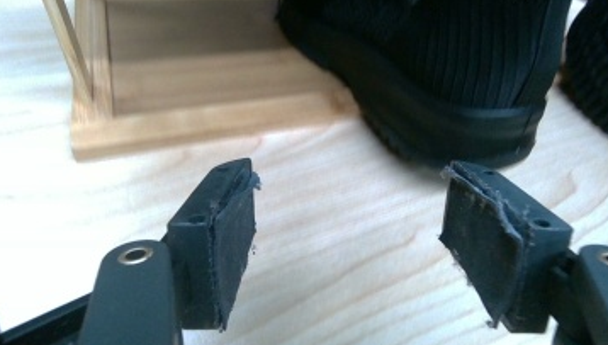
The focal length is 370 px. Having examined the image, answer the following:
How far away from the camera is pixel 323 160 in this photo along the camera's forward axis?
220 millimetres

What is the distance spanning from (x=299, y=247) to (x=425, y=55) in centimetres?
11.9

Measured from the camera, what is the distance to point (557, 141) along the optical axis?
0.264 metres

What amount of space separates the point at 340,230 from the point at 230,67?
0.475 feet

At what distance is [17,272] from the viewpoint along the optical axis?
0.508ft

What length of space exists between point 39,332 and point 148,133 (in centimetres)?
15.6

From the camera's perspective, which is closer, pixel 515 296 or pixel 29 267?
pixel 515 296

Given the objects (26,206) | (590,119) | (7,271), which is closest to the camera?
(7,271)

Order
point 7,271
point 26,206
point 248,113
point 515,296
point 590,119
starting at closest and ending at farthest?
point 515,296 → point 7,271 → point 26,206 → point 248,113 → point 590,119

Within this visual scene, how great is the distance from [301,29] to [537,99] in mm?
169

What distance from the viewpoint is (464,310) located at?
0.170m

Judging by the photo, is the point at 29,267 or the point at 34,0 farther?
the point at 34,0

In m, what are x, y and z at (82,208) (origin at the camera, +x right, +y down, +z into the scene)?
(-0.105, 0.017, 0.178)

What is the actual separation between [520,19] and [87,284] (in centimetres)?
22.4

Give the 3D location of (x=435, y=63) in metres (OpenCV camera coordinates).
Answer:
(0.068, -0.056, 0.188)

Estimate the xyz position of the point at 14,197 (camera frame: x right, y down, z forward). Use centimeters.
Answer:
(-13.6, 1.2, 17.7)

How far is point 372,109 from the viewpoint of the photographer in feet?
0.752

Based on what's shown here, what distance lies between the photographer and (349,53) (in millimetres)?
238

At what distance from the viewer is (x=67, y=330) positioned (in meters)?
0.063

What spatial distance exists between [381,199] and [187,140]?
4.51 inches

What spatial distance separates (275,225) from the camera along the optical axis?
18.7 centimetres

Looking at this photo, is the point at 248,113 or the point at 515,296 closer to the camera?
the point at 515,296

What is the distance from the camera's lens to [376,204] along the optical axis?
0.204m
